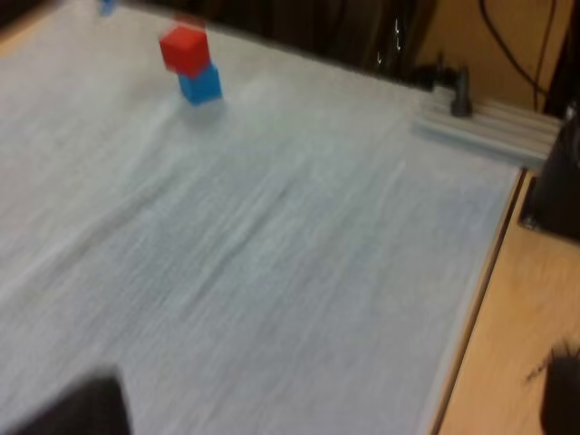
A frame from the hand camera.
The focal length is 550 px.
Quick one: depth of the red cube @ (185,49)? 60.3 cm
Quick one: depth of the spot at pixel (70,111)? 64.3 cm
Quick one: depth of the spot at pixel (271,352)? 44.3 cm
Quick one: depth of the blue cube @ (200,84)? 63.9 cm
